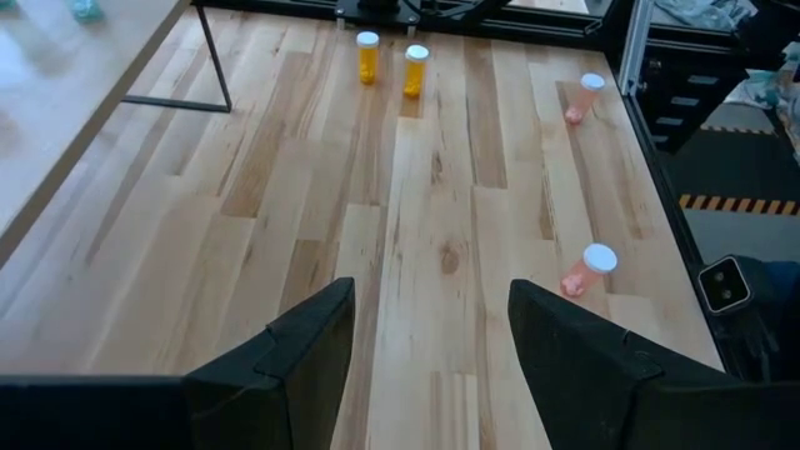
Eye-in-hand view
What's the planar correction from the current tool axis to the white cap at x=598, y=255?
right by 159mm and down by 86mm

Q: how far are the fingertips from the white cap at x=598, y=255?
289mm

